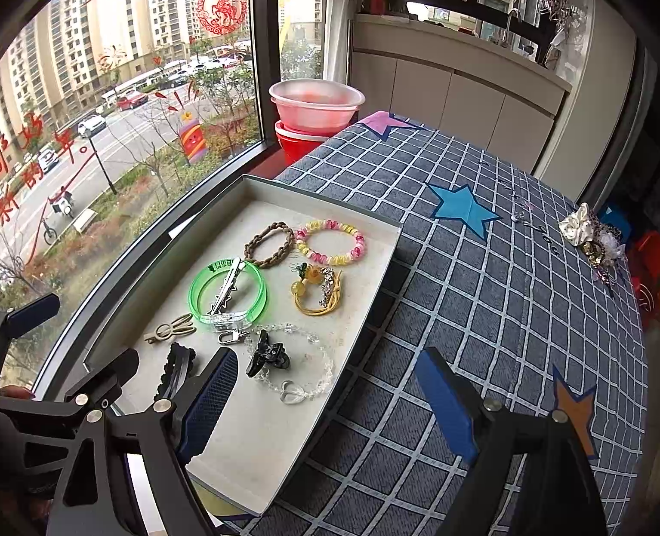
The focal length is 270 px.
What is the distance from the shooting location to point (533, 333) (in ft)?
0.76

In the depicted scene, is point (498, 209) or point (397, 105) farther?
point (397, 105)

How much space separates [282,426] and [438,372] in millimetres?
143

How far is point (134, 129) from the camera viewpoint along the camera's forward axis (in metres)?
0.59

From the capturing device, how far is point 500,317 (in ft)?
0.80

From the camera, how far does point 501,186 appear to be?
407 millimetres

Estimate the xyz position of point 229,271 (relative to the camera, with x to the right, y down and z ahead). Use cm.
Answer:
(-9.5, 0.2, 23.9)

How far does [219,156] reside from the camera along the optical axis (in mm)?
1004

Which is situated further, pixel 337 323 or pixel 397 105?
pixel 397 105

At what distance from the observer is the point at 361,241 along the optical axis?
0.28 m

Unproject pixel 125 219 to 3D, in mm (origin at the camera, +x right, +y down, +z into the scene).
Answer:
(-707, -179, 710)

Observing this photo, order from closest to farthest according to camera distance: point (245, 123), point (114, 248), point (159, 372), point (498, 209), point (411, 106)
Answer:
point (159, 372), point (498, 209), point (114, 248), point (245, 123), point (411, 106)

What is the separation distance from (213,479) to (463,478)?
205mm

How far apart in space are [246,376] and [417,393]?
14.5 centimetres

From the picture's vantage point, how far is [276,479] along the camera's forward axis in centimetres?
14.9

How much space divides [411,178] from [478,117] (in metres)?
1.12

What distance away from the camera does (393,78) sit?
1.12m

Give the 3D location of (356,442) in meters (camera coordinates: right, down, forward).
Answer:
(0.021, 0.135, 0.173)

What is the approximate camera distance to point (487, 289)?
26.6 cm

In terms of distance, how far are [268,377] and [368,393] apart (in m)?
0.08

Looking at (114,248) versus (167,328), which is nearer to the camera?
(167,328)

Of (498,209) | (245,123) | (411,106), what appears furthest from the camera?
(411,106)

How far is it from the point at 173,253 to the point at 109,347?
0.400ft
